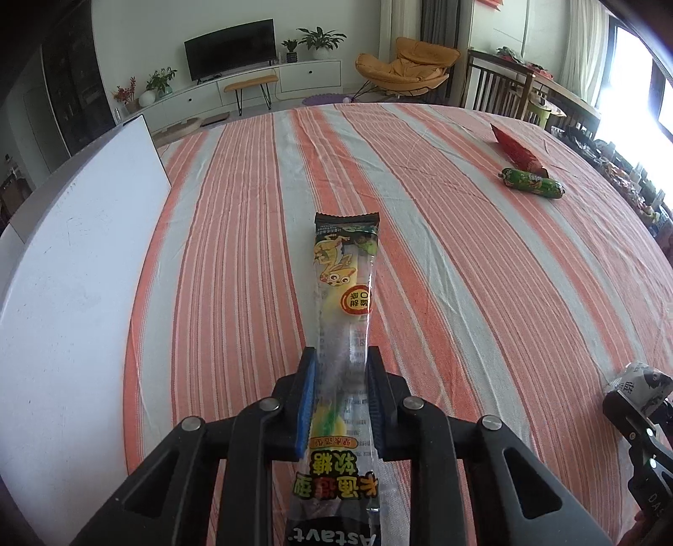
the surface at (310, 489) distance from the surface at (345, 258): 12.0 cm
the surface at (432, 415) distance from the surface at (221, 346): 11.8 cm
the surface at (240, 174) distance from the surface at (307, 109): 22.6 cm
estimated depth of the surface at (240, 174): 24.1 cm
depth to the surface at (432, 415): 6.9 cm
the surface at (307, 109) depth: 36.2 cm
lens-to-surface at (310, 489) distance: 7.1 cm
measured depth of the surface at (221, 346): 13.6 cm
